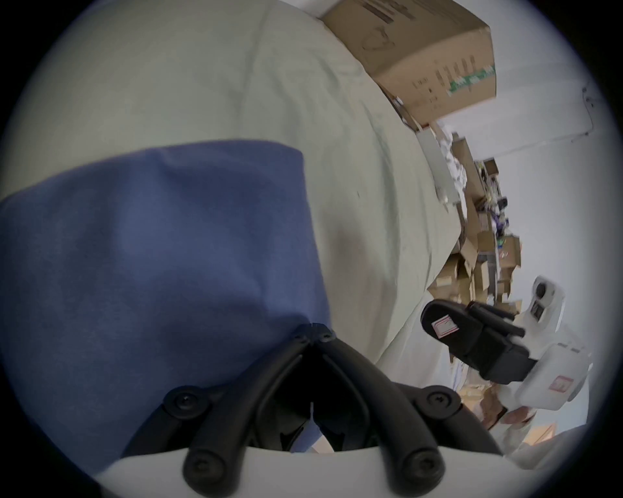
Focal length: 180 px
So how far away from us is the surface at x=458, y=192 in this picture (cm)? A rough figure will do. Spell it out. Forty-seven centimetres
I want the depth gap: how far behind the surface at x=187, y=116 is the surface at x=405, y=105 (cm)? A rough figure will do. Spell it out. Forty-five centimetres
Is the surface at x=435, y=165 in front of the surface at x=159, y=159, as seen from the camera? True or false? False
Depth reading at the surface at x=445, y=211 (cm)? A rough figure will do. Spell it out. Forty-eight centimetres
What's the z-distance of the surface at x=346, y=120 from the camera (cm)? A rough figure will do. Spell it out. Nineteen centimetres
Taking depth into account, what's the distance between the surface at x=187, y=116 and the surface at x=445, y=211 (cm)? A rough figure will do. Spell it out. Sixty-four centimetres
